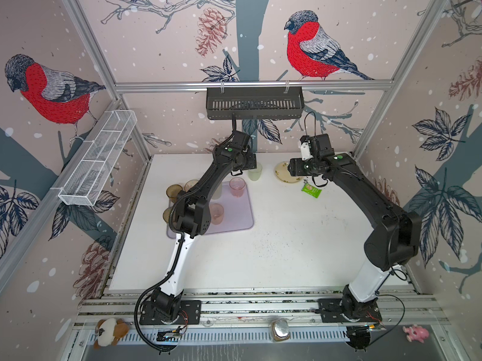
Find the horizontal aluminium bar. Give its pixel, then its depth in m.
(330, 84), 0.929 m
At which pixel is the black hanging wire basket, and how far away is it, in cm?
(222, 103), 95.2 cm
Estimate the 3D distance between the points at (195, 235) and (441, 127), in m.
0.856
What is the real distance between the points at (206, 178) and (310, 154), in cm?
34.1
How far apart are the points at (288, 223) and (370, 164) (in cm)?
56.0
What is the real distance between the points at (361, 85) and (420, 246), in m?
0.678
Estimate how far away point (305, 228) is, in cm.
94.8
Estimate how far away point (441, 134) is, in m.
0.714
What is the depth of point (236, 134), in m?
0.805
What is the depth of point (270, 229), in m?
0.946
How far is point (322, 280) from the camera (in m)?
0.823
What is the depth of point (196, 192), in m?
0.627
